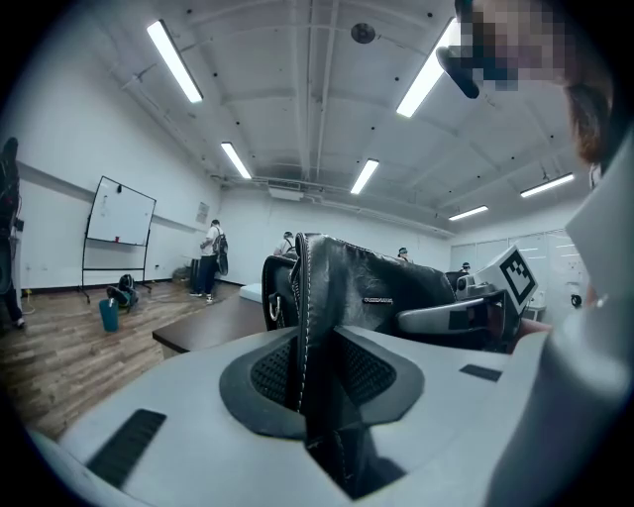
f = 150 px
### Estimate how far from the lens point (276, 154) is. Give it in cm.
Approx. 328.2 cm.

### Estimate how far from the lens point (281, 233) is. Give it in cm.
Approx. 455.8 cm.

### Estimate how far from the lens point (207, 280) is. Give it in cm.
Approx. 280.3 cm.

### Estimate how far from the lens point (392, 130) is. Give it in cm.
Approx. 227.5 cm.

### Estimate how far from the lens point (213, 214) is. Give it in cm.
Approx. 425.1 cm.

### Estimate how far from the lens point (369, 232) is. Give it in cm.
Approx. 470.0 cm.

